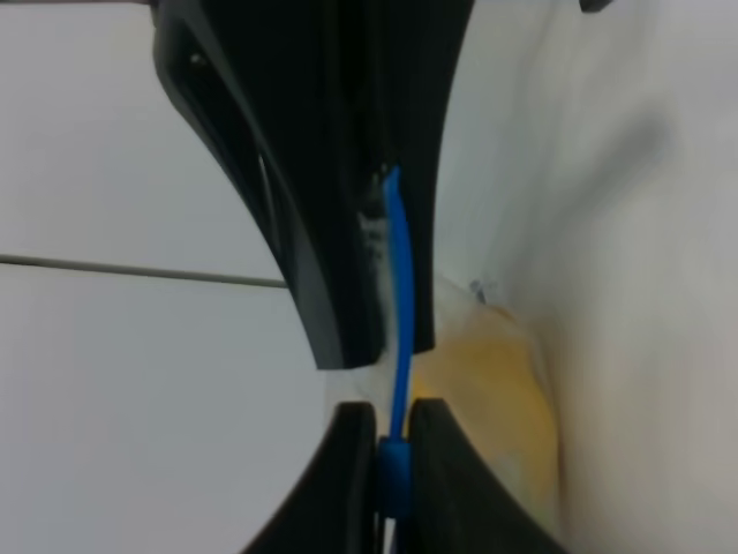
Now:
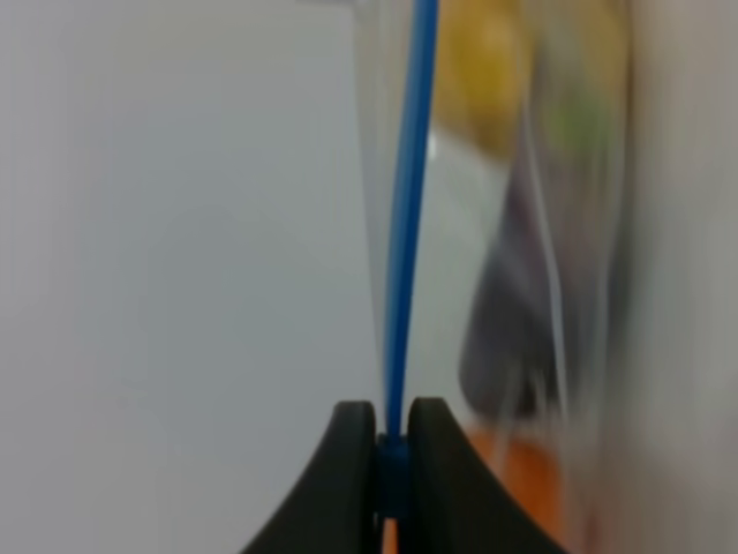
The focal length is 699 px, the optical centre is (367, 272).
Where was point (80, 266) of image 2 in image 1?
out of view
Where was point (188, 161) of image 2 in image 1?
[116, 486]
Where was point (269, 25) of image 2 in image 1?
[219, 354]
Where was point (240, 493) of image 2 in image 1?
out of view
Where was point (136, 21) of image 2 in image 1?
[89, 339]
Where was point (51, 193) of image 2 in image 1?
out of view
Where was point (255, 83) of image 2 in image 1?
[197, 409]
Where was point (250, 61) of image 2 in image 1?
[196, 387]
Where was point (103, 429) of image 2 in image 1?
out of view
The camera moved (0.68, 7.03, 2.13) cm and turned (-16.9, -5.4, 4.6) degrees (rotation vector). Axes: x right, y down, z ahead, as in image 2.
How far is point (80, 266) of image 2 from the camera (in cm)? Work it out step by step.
Same point in image 1: out of view, so can't triangulate
Depth by eye ≈ 39.7 cm
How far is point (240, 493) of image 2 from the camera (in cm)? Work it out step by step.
Same point in image 1: out of view, so can't triangulate
Depth by eye ≈ 38.2 cm
